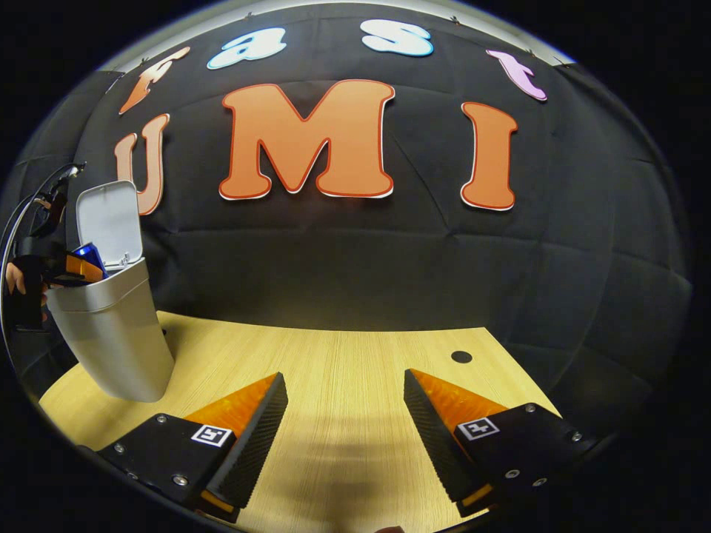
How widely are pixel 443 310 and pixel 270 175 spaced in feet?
1.705

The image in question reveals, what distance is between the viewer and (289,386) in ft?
1.243

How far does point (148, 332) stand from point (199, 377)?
153 millimetres

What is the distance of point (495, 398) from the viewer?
320 millimetres

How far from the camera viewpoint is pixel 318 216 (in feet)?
1.465

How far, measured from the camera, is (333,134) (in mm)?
378

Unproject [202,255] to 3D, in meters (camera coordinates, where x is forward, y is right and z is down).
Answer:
(0.474, -0.360, -0.034)

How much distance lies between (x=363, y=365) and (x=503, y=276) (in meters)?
0.415

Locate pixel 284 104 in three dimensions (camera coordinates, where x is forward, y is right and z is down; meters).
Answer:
(0.349, -0.131, -0.369)

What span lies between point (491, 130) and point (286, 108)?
1.449 feet

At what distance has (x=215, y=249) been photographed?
470 mm

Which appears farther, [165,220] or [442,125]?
[165,220]

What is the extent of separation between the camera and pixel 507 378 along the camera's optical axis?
368 millimetres

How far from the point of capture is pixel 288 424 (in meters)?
0.285

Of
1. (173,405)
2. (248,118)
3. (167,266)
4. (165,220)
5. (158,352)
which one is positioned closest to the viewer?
(173,405)

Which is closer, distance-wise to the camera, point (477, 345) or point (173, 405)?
point (173, 405)

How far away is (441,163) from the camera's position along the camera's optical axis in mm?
410

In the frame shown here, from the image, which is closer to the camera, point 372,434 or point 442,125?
point 372,434

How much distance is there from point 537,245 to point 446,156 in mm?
353

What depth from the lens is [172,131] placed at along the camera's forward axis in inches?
13.48

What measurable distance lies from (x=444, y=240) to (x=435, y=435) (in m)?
0.449

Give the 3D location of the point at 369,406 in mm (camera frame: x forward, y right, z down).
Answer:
(338, 30, 270)

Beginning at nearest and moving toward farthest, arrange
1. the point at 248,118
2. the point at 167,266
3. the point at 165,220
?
1. the point at 248,118
2. the point at 165,220
3. the point at 167,266
